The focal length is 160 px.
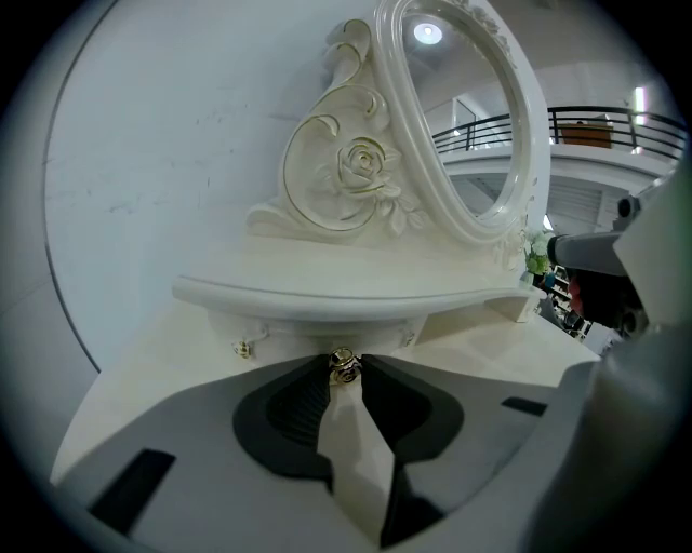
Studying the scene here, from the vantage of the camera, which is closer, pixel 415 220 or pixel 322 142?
pixel 322 142

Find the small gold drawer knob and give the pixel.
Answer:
(343, 369)

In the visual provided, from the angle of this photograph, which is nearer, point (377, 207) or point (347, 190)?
point (347, 190)

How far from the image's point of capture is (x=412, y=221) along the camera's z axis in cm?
22.3

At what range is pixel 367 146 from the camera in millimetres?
150

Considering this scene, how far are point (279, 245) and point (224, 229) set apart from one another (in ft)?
0.27

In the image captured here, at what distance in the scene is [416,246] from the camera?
24.4 cm

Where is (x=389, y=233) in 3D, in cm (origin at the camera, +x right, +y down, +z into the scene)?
(6.0, -5.8, 21.8)

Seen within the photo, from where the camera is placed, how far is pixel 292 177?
0.15m

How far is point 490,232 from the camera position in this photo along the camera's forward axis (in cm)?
27.3

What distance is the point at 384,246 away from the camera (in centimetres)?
22.3

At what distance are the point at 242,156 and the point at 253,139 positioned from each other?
0.03 metres

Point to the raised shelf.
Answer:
(346, 291)

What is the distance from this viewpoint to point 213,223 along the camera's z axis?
173mm

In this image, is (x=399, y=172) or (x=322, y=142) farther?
(x=399, y=172)

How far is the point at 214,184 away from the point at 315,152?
0.14 meters

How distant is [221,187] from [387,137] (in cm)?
22.1

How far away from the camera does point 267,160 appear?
17.1cm

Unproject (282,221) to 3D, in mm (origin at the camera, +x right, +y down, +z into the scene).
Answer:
(-69, -58, 164)
